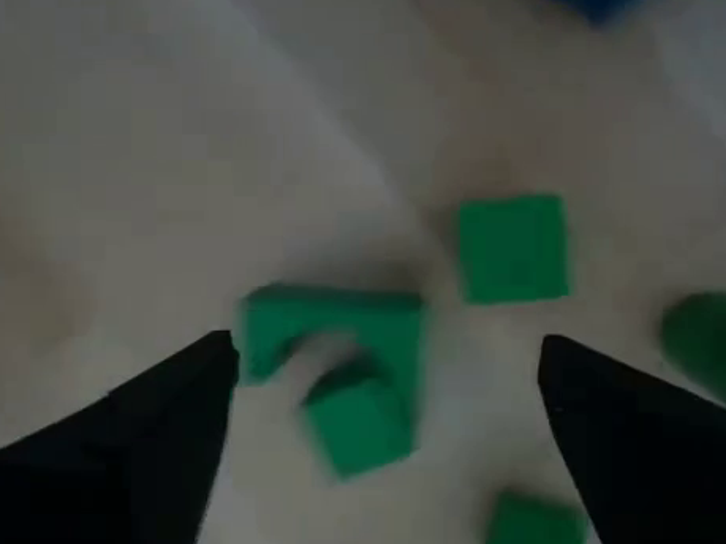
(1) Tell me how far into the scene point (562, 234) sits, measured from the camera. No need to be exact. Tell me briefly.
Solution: Relative to the camera, point (562, 234) sits at a depth of 14 centimeters.
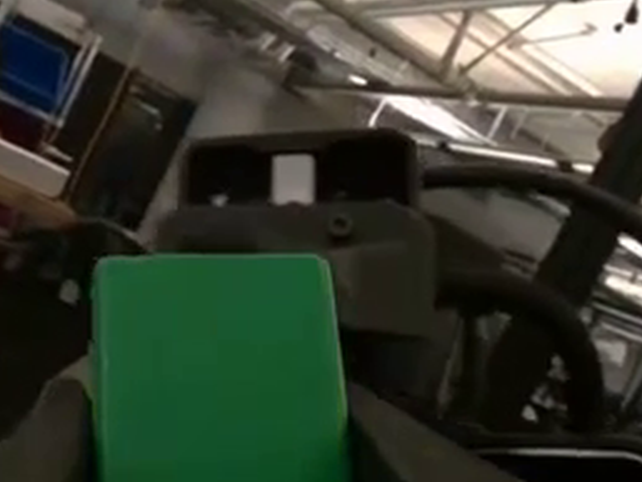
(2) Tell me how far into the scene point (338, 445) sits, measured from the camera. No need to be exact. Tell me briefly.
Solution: Relative to the camera, point (338, 445) sits at a depth of 9 centimeters.
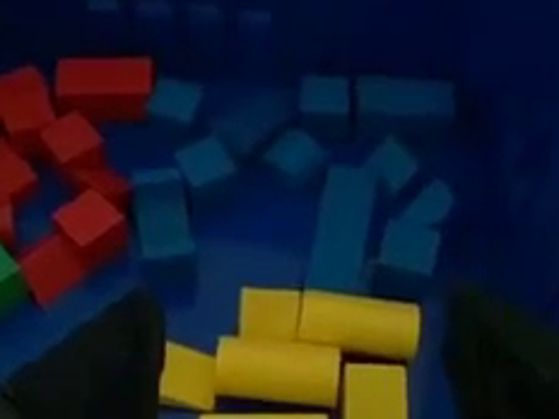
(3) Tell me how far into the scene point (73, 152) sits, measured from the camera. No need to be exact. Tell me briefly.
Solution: Relative to the camera, point (73, 152) sits at a depth of 45 centimeters.
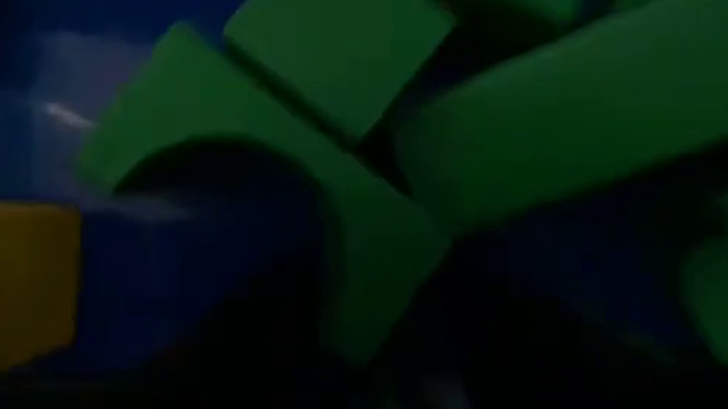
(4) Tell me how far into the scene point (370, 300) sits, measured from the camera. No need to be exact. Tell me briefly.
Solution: Relative to the camera, point (370, 300) sits at a depth of 9 centimeters.
